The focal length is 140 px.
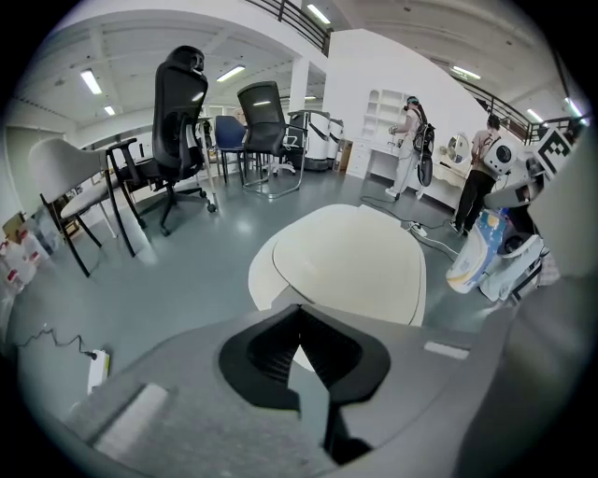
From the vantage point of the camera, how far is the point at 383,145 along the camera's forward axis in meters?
1.931

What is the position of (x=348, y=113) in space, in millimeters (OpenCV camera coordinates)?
(1144, -2758, 2503)

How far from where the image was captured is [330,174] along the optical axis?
253.0 centimetres

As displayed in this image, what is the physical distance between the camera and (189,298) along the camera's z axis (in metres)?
0.476

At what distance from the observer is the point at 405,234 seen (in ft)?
0.753

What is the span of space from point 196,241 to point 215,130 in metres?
1.369

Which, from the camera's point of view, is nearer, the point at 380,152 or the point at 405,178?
the point at 405,178

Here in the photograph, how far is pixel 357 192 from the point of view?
5.819 feet

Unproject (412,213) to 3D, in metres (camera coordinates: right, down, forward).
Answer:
(1.445, -0.273, 1.477)

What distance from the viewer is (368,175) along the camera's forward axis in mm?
2854

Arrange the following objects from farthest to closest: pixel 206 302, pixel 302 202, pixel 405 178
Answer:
pixel 405 178
pixel 302 202
pixel 206 302

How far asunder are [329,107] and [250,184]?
3.068 meters

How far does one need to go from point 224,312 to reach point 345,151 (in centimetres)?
318.0

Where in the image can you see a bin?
(355, 262)

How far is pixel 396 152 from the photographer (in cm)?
182.8

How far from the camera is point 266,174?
200.7cm

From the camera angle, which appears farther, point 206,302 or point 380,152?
point 380,152

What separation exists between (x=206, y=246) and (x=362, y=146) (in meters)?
2.952
